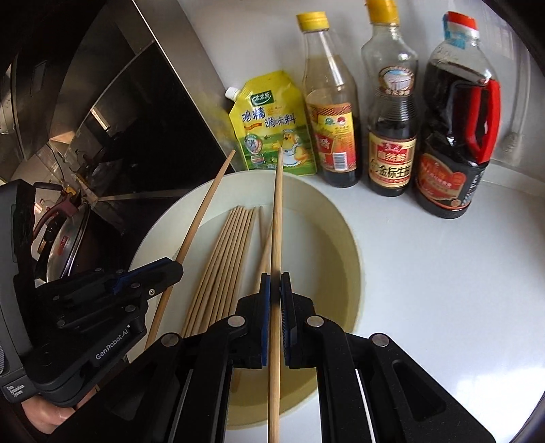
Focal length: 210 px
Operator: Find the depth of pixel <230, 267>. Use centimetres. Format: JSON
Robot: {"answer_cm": 25.3}
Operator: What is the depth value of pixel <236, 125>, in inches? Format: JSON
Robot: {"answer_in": 12.3}
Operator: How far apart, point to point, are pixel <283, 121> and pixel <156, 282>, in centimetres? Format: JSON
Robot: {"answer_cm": 27.3}
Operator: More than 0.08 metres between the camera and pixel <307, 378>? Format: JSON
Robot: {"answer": true}
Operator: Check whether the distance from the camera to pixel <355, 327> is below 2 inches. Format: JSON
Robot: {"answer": false}
